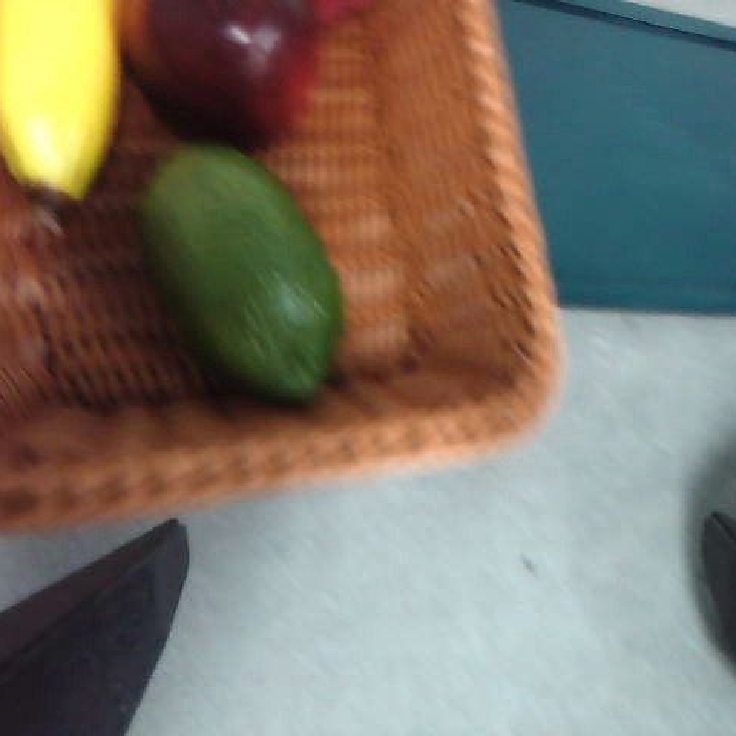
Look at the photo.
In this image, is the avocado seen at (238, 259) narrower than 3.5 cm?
no
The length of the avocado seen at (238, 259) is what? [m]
0.090 m
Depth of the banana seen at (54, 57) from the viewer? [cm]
21.7 cm
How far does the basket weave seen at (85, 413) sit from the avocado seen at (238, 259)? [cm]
7.6 cm
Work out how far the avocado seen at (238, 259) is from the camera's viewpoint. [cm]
21.3 cm
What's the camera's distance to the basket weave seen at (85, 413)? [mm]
232 mm
